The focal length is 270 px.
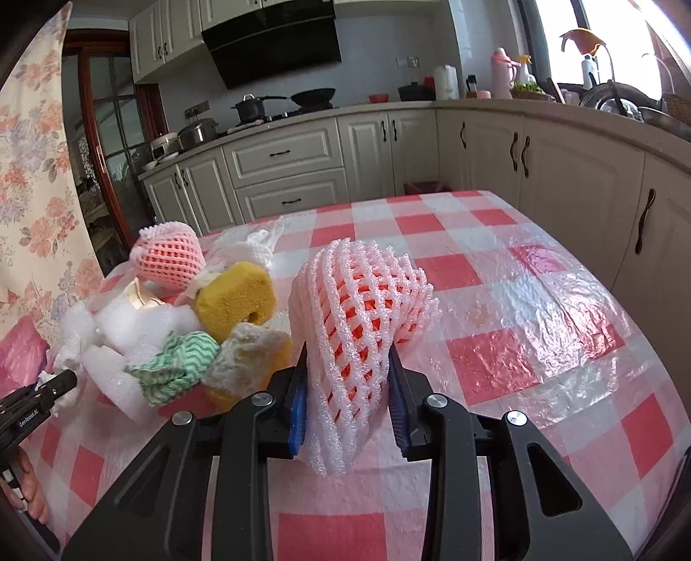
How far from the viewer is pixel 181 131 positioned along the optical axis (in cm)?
141.8

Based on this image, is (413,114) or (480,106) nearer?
(480,106)

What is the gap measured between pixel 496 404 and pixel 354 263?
12.4cm

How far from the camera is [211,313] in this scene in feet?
0.593

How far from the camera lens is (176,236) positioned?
0.265 metres

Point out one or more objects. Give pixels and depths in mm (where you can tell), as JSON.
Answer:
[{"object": "green-and-white cloth", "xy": [172, 366], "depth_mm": 131}, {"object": "pink foam fruit net", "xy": [358, 310]}]

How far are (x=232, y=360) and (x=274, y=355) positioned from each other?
0.028m

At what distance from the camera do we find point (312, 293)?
0.386 ft

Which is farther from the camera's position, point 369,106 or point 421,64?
point 421,64

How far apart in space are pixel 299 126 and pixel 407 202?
1.301 m

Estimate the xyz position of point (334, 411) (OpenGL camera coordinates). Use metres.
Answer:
(-0.005, -0.045, -0.087)

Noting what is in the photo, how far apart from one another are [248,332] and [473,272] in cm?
20.9

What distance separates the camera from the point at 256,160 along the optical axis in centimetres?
146.9

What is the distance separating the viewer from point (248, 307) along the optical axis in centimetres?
20.7

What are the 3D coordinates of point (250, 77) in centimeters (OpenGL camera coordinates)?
(-72.5, 155.1, -143.6)

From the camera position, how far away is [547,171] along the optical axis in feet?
1.688

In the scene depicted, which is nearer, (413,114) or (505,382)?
(505,382)

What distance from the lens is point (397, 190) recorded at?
62.21 inches
